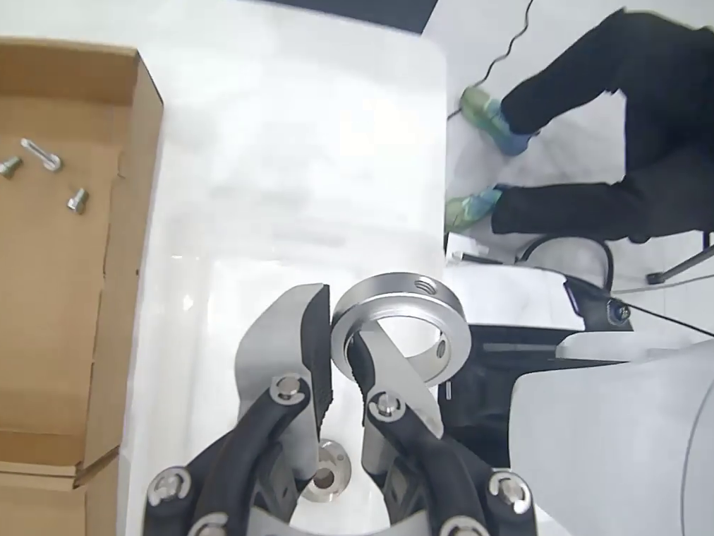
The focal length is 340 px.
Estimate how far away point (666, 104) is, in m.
0.689
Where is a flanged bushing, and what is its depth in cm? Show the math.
Location: (339, 467)
Edge pixels: (320, 502), (341, 445)
Apparent size = sqrt((341 - 320)**2 + (502 - 445)**2) = 61 px
Physical size ~ 5.1 cm
Depth = focal length * physical size / apparent size = 340 * 5.1 / 61 = 28.4 cm
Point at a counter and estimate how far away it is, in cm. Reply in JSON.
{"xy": [295, 188], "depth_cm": 33.0}
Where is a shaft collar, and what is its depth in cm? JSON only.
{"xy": [386, 292], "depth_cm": 11.3}
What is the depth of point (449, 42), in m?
1.178
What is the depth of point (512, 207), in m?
0.937
